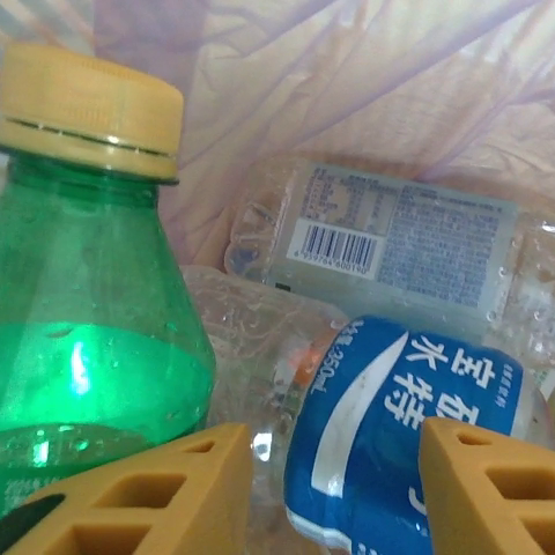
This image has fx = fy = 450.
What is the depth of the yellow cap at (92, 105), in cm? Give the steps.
Actual size: about 1.7 cm
Endpoints: (79, 165), (102, 61)
Apparent size = sqrt((102 - 79)^2 + (165 - 61)^2) = 107 px
Distance = focal length * actual size / apparent size = 450 * 1.7 / 107 = 7.1 cm
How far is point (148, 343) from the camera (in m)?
0.080
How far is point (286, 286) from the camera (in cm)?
16.0
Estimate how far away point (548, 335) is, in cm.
14.2
